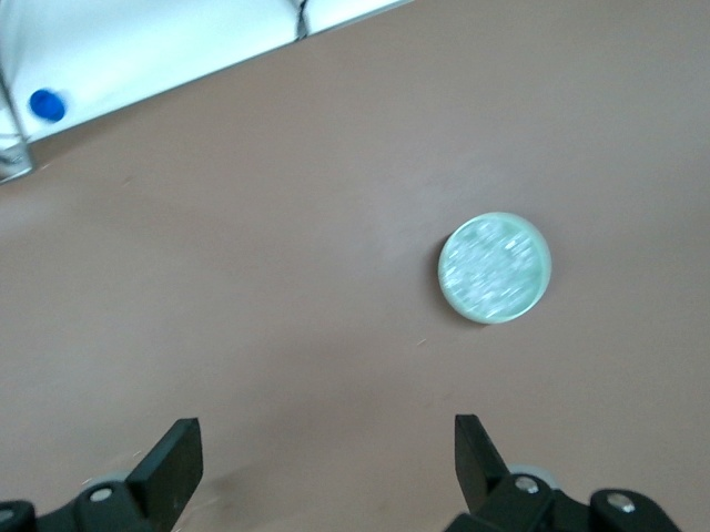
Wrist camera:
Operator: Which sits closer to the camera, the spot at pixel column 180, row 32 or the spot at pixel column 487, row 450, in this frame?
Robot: The spot at pixel column 487, row 450, I think.
